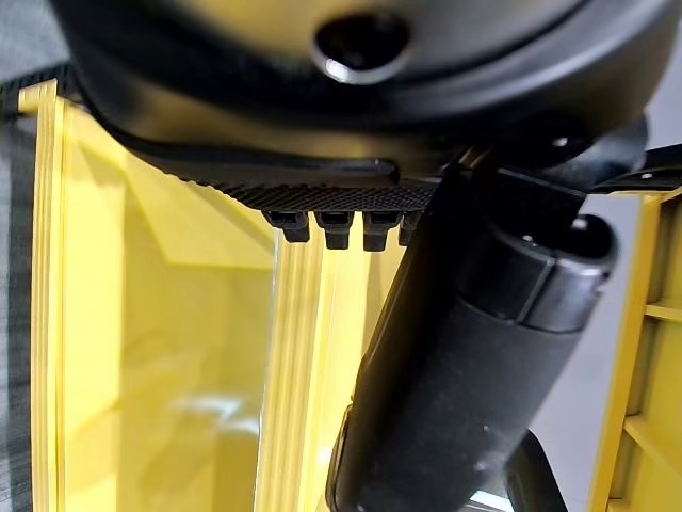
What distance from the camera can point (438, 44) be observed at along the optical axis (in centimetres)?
4.6

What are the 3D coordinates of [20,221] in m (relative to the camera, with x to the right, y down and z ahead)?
(-0.531, -0.074, 0.505)

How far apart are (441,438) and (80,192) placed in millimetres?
545

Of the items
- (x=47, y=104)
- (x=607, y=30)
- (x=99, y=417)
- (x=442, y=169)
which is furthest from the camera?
(x=99, y=417)

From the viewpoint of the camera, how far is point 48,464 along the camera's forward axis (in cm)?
44.4

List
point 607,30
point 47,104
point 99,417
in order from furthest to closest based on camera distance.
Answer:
point 99,417 → point 47,104 → point 607,30

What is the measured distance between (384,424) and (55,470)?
2.037 ft

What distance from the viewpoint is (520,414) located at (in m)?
0.07

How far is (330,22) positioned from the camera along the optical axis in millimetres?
46

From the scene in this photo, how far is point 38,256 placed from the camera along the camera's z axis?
42.6 centimetres

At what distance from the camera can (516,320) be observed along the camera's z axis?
6.1cm

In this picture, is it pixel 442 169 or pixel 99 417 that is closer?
pixel 442 169

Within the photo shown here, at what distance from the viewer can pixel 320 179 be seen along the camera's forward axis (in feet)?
0.24

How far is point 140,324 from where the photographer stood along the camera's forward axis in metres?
0.52

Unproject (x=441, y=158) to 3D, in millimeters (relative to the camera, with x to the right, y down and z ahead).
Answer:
(17, -21, 63)

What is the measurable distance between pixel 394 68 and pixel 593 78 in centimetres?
2.9

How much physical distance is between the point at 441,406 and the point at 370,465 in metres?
0.02

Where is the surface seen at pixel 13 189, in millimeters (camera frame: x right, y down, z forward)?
(-530, -122, 491)

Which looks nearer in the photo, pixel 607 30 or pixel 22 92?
pixel 607 30

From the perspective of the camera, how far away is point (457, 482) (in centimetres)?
7.6

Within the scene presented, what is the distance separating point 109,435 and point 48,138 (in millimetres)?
440

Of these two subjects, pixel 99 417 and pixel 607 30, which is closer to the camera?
pixel 607 30

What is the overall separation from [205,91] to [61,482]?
26.06 inches
